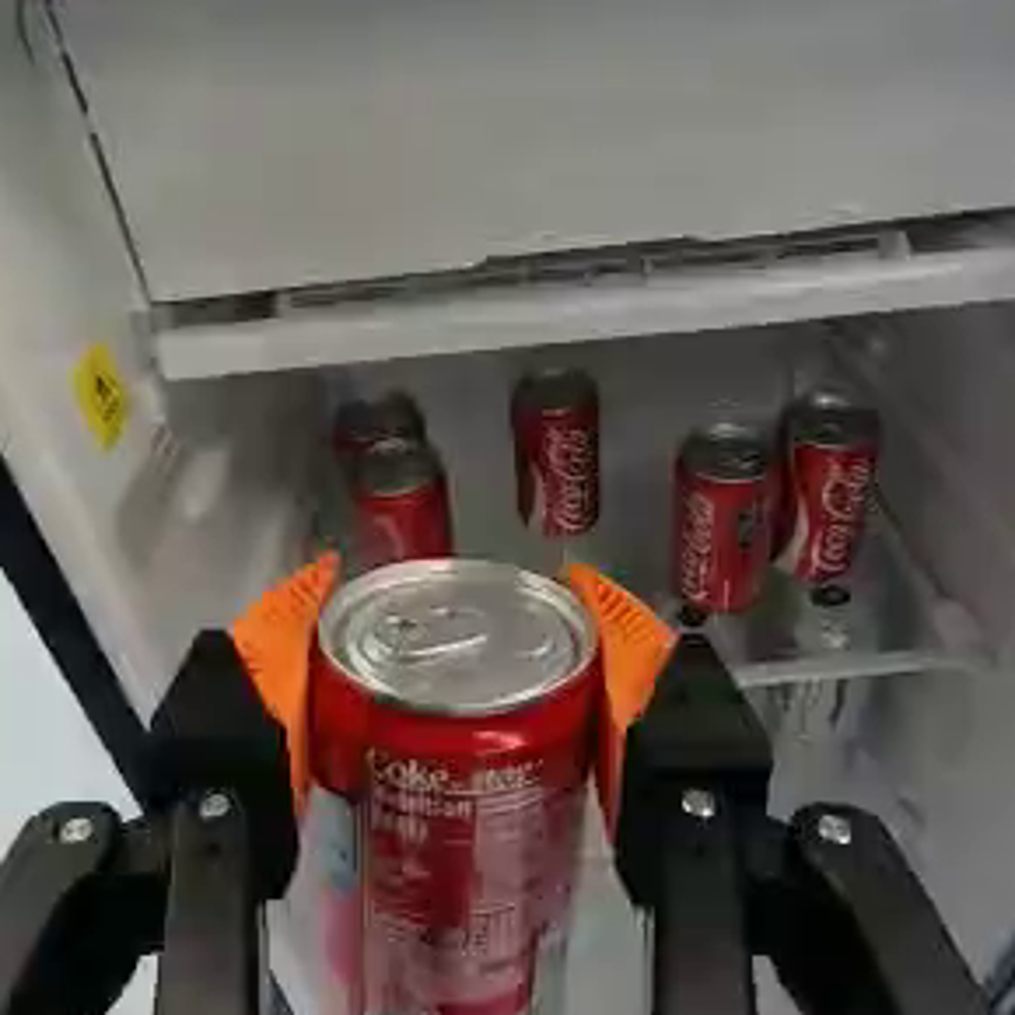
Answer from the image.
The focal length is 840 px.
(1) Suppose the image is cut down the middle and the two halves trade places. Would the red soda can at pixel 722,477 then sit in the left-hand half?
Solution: yes
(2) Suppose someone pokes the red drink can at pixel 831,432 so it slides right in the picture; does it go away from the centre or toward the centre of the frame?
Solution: away from the centre
